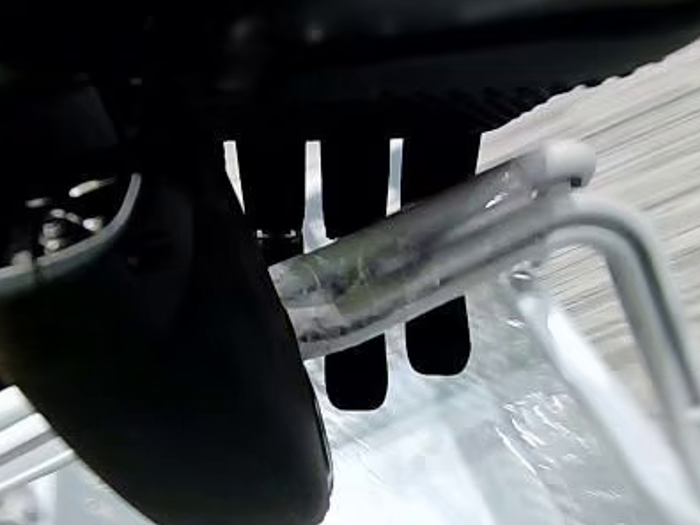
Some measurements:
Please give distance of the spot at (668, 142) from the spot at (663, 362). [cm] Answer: 123.6
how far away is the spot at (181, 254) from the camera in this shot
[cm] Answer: 5.6
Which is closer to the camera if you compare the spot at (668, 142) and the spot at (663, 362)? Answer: spot at (663, 362)
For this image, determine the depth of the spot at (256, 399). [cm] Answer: 6.9
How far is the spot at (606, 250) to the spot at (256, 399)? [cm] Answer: 9.5
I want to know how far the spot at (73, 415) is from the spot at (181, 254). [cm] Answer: 2.5
